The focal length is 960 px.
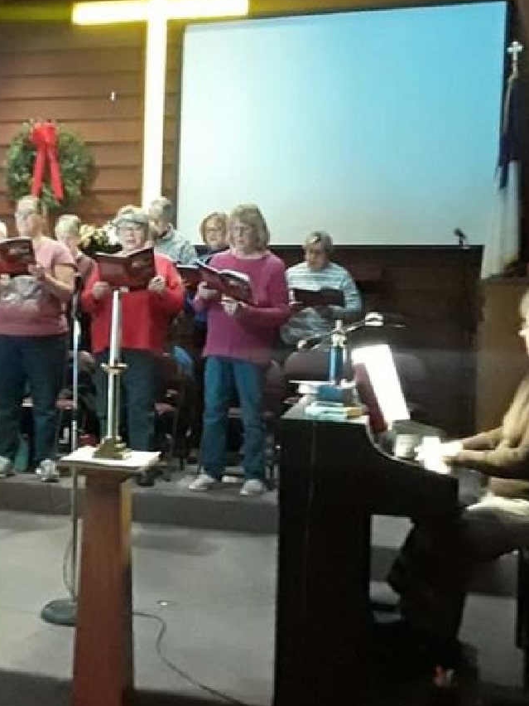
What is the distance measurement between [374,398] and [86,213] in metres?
3.86

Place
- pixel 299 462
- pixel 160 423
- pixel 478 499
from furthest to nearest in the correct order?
1. pixel 160 423
2. pixel 478 499
3. pixel 299 462

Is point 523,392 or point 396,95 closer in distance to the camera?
point 523,392

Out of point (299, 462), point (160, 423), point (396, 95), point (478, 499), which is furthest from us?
point (396, 95)

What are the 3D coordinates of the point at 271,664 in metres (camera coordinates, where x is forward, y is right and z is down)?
(2.64, 0.02, 0.84)

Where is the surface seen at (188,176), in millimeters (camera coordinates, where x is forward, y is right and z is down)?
(5975, -477, -1108)

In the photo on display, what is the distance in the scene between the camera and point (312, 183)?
5.77m

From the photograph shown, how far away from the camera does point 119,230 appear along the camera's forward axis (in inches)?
151

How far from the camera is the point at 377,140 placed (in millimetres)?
5618

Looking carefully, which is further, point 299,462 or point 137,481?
point 137,481

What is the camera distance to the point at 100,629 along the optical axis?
7.62ft

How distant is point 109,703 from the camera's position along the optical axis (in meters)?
2.35

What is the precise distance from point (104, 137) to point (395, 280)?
211 cm

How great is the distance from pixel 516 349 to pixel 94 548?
7.44 feet

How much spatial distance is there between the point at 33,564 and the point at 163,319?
1163mm

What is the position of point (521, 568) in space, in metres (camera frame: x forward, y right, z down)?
(2.57, 0.66, 0.56)

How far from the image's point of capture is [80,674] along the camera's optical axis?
7.69 feet

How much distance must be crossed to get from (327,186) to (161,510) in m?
2.51

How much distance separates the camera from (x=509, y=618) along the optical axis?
3076 mm

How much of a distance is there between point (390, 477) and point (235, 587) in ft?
3.72

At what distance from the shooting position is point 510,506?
2515 mm

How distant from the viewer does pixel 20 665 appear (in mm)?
2585

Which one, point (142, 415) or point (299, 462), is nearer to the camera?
point (299, 462)
